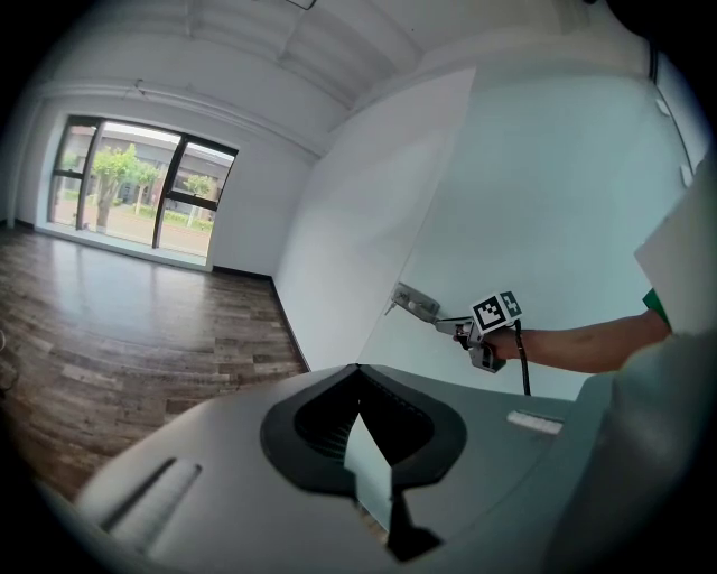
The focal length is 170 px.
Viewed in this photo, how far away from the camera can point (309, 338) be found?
133.5 centimetres

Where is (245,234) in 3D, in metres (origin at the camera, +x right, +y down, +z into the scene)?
(-1.663, -0.707, 2.172)

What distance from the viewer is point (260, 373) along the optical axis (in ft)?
3.574

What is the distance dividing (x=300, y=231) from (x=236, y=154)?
5.102 feet

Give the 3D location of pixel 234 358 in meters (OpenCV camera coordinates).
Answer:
(-0.979, 0.600, 1.091)

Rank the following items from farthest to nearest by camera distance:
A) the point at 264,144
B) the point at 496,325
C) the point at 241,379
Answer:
the point at 264,144 > the point at 241,379 > the point at 496,325

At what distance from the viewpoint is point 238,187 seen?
73.53 inches

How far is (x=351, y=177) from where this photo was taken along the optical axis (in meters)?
1.347

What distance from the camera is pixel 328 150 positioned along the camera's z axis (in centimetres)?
193.0

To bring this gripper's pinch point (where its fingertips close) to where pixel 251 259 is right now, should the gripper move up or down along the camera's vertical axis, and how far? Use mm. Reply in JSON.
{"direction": "up", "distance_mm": 412}

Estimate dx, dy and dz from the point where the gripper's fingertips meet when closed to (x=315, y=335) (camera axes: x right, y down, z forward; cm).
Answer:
(-35.0, 36.9, 116.8)

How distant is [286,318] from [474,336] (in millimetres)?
1816

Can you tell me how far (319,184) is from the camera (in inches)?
72.71

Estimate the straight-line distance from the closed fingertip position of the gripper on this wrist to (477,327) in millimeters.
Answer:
326

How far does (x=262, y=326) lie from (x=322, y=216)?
128.8 cm

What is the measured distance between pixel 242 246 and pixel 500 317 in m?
2.860

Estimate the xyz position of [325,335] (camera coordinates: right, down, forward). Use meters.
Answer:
(-0.241, 0.388, 1.182)

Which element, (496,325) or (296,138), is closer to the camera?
(496,325)

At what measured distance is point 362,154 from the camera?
4.257ft

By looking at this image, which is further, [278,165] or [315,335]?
[278,165]

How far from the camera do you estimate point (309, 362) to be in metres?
1.271

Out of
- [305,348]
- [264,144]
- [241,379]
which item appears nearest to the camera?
[241,379]

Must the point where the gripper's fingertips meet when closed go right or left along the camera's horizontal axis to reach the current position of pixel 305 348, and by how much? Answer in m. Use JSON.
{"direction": "left", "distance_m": 0.467}

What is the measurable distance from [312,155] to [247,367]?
2751 mm

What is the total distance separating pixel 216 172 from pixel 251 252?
53.07 inches

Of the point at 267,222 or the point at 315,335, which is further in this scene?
the point at 267,222

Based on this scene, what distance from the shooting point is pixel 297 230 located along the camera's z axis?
2067mm
